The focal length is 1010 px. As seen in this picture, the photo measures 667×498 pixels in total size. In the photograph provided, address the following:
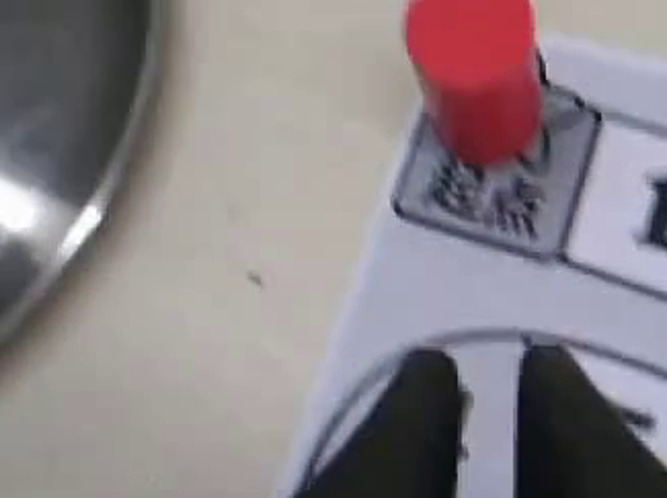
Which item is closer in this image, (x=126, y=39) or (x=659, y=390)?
(x=659, y=390)

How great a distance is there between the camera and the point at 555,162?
0.29 meters

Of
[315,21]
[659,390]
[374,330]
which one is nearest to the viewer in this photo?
[659,390]

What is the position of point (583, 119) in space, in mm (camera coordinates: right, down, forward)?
(75, -39, 295)

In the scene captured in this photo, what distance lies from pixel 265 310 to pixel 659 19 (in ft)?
0.48

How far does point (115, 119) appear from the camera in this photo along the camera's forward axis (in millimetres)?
316

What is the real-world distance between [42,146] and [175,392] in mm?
89

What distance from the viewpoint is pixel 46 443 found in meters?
0.30

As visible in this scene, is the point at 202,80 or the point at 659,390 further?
the point at 202,80

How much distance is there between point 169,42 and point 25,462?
13.3cm

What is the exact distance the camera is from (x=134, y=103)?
31.3 centimetres

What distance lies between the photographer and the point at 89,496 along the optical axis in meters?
0.29

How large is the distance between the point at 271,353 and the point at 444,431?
20.2cm

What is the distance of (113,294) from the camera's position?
1.017ft

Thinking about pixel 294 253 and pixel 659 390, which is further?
pixel 294 253

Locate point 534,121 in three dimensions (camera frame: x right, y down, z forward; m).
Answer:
(0.058, -0.037, 0.287)

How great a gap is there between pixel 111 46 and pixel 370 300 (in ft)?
0.38

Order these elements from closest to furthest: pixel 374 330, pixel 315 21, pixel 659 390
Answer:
pixel 659 390 < pixel 374 330 < pixel 315 21

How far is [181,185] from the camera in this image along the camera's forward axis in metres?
0.32

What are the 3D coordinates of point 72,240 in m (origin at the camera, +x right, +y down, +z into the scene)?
(-0.074, -0.003, 0.304)

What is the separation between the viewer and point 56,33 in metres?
0.34

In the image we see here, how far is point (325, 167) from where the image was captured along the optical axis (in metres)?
0.31

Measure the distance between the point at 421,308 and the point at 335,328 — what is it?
2.5 centimetres
